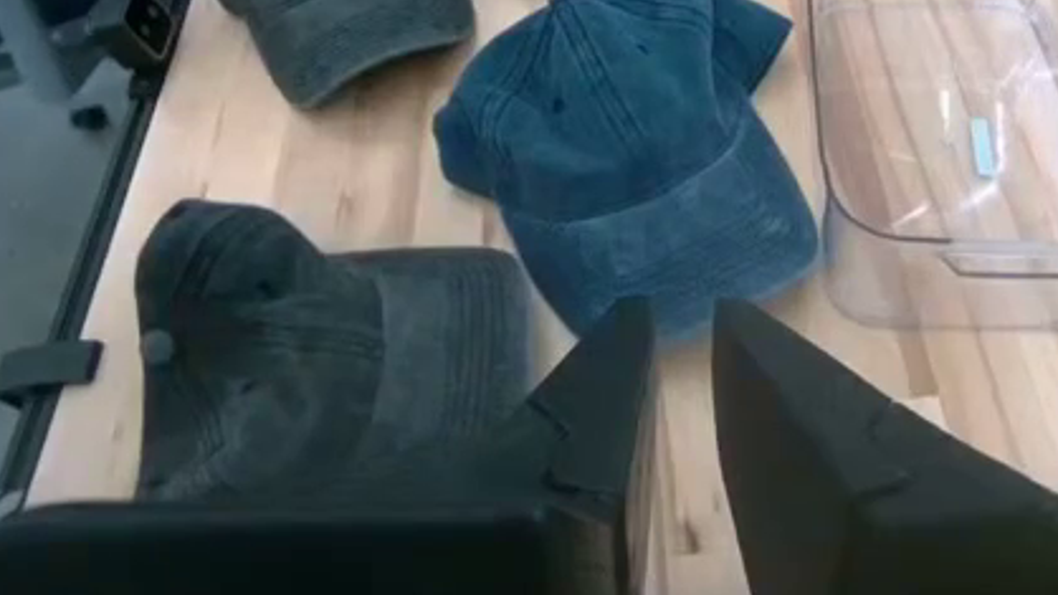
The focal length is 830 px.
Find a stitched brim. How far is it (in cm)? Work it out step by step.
Pixel: (712, 241)
Edge pixels: (546, 297), (792, 177)
Span in pixels = sqrt((792 - 546)^2 + (297 - 177)^2) = 274 px
Actual span ≈ 14.6 cm
Depth = focal length * actual span / span in pixels = 830 * 14.6 / 274 = 44.2 cm
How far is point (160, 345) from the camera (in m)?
0.42
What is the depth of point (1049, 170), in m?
0.46
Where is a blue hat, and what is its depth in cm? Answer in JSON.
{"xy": [601, 127], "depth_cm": 43.2}
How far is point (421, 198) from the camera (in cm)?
49.9
